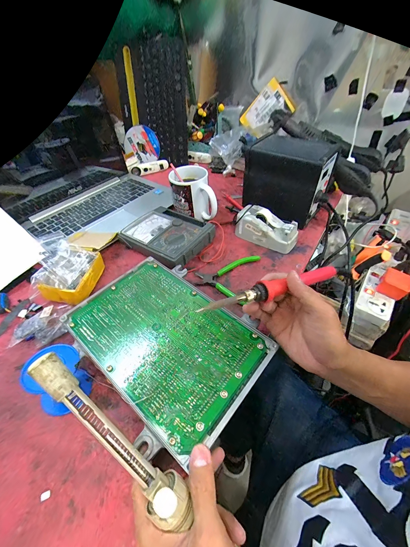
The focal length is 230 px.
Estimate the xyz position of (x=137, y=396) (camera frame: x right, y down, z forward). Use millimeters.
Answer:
(-73, 133, 251)

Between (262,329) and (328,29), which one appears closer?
(262,329)

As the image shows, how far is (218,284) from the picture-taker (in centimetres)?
38.5

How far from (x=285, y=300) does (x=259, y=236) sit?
0.587 feet

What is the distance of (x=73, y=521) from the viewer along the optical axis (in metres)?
0.208

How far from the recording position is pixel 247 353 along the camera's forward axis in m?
0.282

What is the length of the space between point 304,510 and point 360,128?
78.0 centimetres

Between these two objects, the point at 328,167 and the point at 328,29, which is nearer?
the point at 328,167

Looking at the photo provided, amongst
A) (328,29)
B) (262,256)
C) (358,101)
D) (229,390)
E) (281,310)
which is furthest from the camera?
(328,29)

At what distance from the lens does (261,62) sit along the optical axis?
0.705 meters

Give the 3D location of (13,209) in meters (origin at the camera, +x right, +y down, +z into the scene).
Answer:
(-0.497, -0.165, 0.602)

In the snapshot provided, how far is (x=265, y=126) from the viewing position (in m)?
0.675

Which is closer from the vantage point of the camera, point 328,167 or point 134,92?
point 328,167

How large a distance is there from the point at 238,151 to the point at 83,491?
717 millimetres

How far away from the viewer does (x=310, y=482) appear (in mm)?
304

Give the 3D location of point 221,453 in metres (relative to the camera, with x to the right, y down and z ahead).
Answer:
(0.017, 0.185, 0.238)

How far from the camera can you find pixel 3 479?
9.07 inches

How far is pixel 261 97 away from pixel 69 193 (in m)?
0.602

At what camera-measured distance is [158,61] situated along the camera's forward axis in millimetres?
617

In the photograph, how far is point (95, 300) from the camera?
338mm

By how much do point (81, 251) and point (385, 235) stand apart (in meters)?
0.660

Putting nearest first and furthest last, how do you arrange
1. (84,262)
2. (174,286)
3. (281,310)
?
1. (281,310)
2. (174,286)
3. (84,262)

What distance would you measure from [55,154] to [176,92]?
44.7 centimetres
